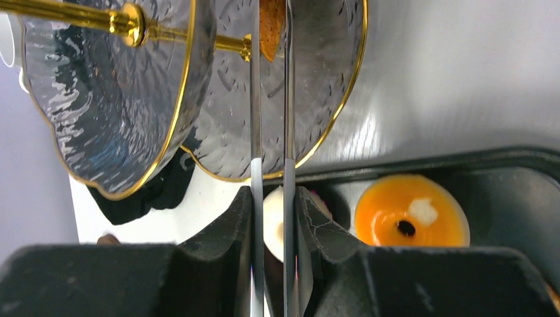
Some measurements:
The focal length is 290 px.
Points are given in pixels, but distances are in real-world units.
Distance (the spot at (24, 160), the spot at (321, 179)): 656 millimetres
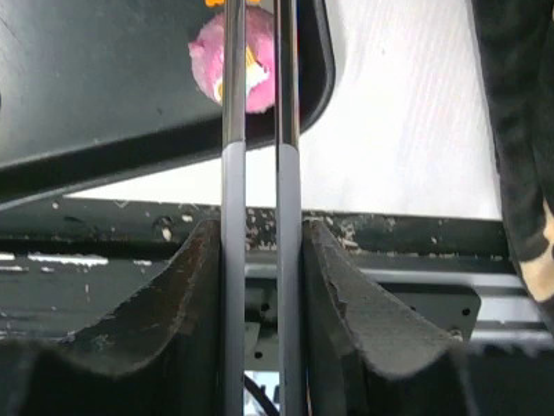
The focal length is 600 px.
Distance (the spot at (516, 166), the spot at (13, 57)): 293 millimetres
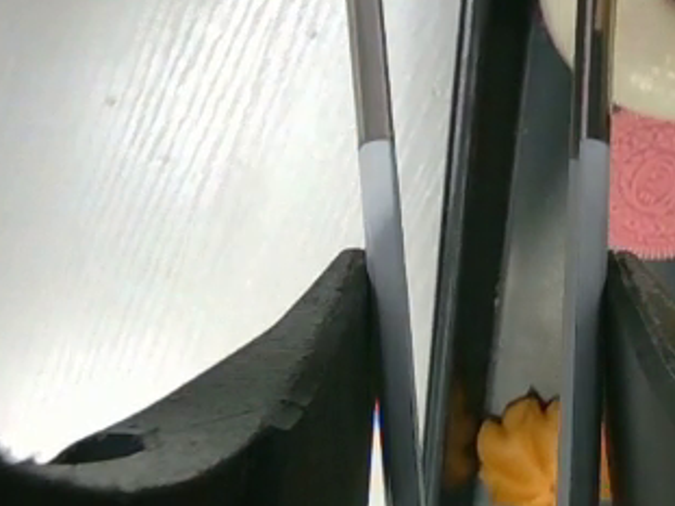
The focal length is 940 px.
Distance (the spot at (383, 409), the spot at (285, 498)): 49 millimetres
